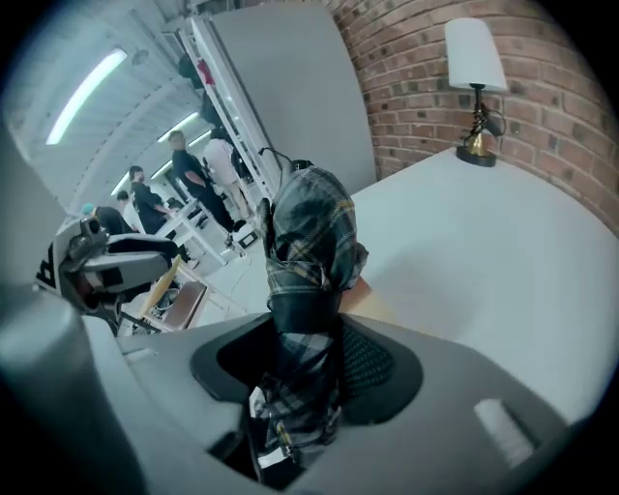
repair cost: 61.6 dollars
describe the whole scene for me a wide, round-edged view shows a grey gripper with a dark plaid bundle in front of it, beside a white table with a lamp on it. a brick wall curves around the right side. on the left, several people are standing in a bright room with long ceiling lights.
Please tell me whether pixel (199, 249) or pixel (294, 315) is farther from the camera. pixel (199, 249)
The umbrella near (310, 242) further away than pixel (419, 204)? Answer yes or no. No
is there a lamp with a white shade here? yes, there is one
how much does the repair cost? the repair costs 61.6 dollars.
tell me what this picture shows a grey gripper is holding a dark plaid fabric bundle that looks like a folded umbrella, next to a white table.
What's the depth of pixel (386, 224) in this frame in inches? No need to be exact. 9
